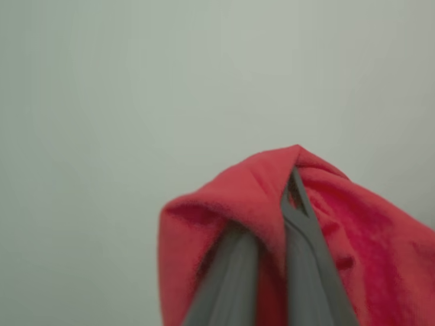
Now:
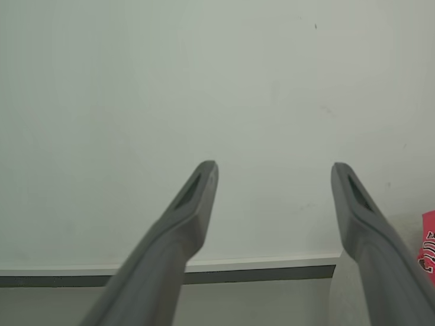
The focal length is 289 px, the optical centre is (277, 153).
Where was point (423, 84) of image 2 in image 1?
[337, 142]
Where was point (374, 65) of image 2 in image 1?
[295, 135]
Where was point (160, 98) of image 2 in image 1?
[121, 194]
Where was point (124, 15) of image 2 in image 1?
[82, 132]
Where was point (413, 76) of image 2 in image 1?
[327, 137]
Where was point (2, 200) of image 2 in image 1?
out of view
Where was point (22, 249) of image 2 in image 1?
out of view
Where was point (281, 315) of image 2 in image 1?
out of view
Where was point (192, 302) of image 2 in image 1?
out of view
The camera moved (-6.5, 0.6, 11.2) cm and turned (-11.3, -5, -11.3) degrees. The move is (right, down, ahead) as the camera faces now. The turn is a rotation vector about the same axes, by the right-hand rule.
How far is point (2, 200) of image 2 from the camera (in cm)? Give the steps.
Match in image 1: out of view, so can't triangulate
Estimated depth ≈ 67.8 cm
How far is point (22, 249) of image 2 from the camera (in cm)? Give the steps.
Match in image 1: out of view, so can't triangulate
Estimated depth ≈ 73.1 cm
